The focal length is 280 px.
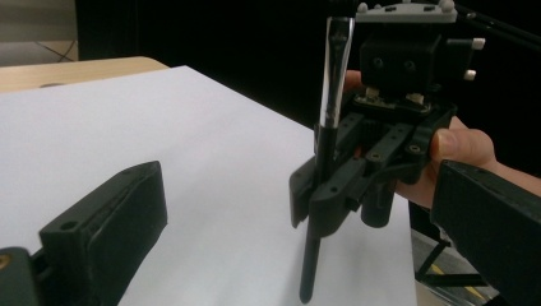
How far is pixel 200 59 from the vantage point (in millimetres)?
1309

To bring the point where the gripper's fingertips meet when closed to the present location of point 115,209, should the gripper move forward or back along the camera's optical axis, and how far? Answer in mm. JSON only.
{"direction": "back", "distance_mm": 45}

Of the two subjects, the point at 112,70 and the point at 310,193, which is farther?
the point at 112,70

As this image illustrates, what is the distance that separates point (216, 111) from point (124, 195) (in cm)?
40.6

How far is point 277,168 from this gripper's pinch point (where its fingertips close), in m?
0.28

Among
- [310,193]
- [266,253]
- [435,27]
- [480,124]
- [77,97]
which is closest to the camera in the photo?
[310,193]

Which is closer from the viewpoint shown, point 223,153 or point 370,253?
point 370,253

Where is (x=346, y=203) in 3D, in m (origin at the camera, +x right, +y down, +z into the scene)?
(0.035, 0.024, 0.129)

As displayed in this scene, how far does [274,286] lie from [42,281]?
8.09 inches

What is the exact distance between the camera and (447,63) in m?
0.17

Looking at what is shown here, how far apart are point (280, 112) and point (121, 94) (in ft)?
2.92

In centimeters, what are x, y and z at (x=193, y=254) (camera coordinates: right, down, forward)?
(-6.5, 8.5, 23.2)

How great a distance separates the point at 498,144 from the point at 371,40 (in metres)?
1.06

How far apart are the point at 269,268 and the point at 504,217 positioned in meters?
0.21

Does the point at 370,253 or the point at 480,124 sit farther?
the point at 480,124

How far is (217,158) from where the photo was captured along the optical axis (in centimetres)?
35.7

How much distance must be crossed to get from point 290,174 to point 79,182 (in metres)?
0.24

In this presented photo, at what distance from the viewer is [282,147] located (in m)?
0.45

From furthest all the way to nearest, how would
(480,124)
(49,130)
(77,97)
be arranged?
1. (480,124)
2. (77,97)
3. (49,130)

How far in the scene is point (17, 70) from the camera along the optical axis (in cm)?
39.3

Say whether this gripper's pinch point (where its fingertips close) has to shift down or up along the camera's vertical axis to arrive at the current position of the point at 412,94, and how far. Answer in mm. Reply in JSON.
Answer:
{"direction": "up", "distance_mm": 45}

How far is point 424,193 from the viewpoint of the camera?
0.23m

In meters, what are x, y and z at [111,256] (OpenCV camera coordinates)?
(-0.039, 0.025, 0.067)

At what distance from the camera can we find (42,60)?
1.61m

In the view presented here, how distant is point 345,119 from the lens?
18.3cm

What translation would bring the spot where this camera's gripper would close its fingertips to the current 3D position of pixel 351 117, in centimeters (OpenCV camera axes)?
(4.4, -3.1, 7.2)

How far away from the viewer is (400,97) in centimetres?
18.6
